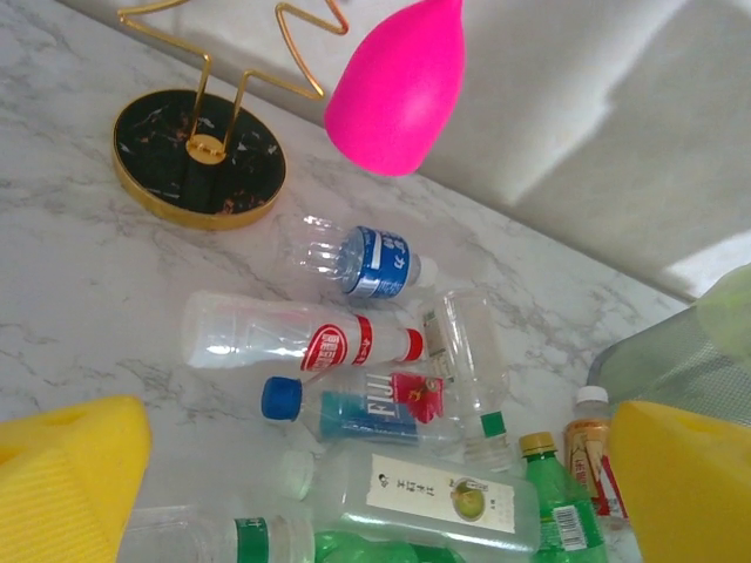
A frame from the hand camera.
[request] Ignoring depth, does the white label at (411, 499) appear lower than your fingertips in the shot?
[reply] yes
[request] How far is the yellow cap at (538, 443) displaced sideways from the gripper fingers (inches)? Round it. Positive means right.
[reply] 6
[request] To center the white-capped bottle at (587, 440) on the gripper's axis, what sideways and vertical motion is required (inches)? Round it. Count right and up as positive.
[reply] 8, -11
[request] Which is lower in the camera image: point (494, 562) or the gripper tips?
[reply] point (494, 562)
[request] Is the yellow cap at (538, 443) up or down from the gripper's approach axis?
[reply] down
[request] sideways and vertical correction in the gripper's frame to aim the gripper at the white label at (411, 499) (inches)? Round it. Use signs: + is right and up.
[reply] 1, -9
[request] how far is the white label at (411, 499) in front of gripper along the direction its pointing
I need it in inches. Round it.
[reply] 5
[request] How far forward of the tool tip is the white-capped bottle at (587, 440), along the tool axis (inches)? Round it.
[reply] 9
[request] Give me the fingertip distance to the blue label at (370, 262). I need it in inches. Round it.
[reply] 12
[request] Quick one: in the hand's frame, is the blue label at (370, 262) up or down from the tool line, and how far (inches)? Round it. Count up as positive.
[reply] -4
